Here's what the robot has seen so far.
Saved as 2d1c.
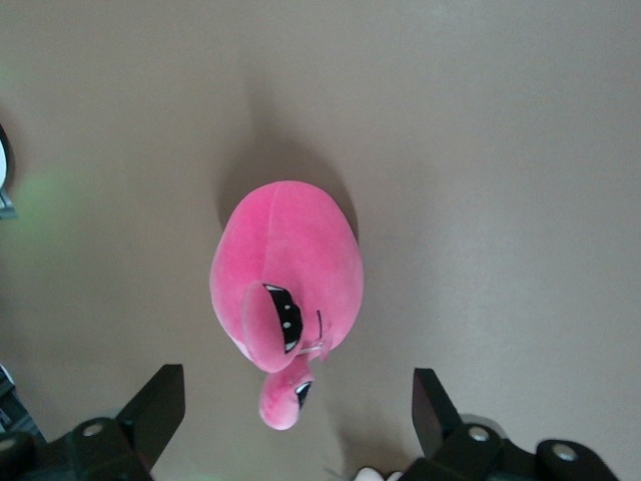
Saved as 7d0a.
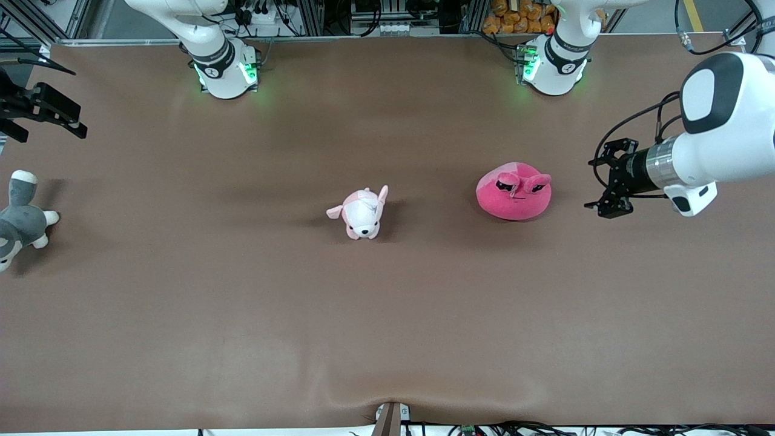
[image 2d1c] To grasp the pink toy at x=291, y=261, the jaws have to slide left.
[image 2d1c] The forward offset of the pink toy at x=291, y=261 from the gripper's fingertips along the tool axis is 0.141 m.
